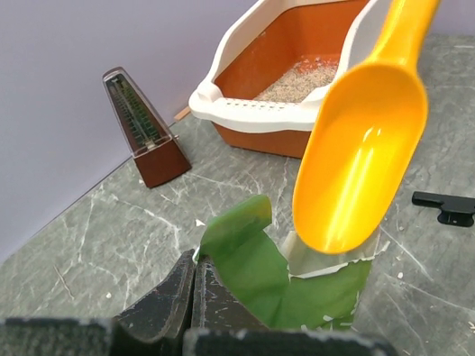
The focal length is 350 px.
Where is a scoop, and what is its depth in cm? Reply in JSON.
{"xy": [371, 119], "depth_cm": 21.7}
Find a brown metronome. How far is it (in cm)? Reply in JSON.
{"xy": [161, 161], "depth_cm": 63.7}
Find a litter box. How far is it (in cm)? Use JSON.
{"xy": [281, 36], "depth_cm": 73.9}
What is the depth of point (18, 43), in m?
0.581
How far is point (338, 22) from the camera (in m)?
0.697
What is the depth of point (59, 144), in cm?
68.9
